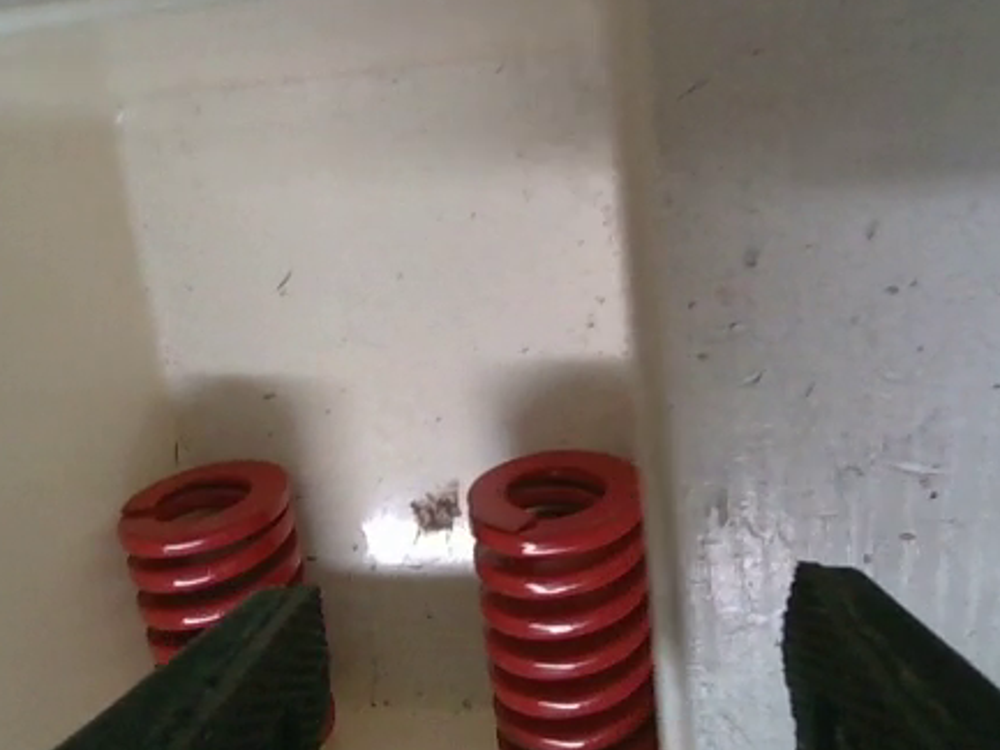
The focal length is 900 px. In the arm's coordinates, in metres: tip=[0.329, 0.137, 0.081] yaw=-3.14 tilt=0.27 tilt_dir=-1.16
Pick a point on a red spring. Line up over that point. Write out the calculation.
Red spring: pixel (555, 515)
Going straight down, the gripper lands at: (585, 412)
Offset right in the image ≈ -0.004 m
Offset up in the image ≈ -0.013 m
Image right, in the arm's axes = (cos(yaw), sin(yaw)) = (cos(-3.14), sin(-3.14)) = (-1.000, -0.002)
Image up, in the arm's axes = (-sin(yaw), cos(yaw)) = (0.002, -1.000)
Move = offset right × image right + offset up × image up = -0.004 × (-1.000, -0.002) + (-0.013) × (0.002, -1.000) = (0.004, 0.013) m
New position = tip + move = (0.329, 0.137) + (0.004, 0.013) = (0.333, 0.150) m
Length of the move = √(0.004² + 0.013²) = 0.014 m
Lined up before moving (within 0.02 m)? 0.014 < 0.02, so yes
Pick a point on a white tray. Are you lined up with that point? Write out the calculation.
White tray: pixel (289, 211)
Going straight down, the gripper lands at: (585, 412)
Offset right in the image ≈ -0.053 m
Offset up in the image ≈ 0.036 m
Image right, in the arm's axes = (cos(yaw), sin(yaw)) = (cos(-3.14), sin(-3.14)) = (-1.000, -0.002)
Image up, in the arm's axes = (-sin(yaw), cos(yaw)) = (0.002, -1.000)
Move = offset right × image right + offset up × image up = -0.053 × (-1.000, -0.002) + 0.036 × (0.002, -1.000) = (0.053, -0.036) m
New position = tip + move = (0.329, 0.137) + (0.053, -0.036) = (0.382, 0.101) m
Length of the move = √(0.053² + (-0.036)²) = 0.064 m
Lined up (within 0.02 m)? 0.064 ≥ 0.02, so no
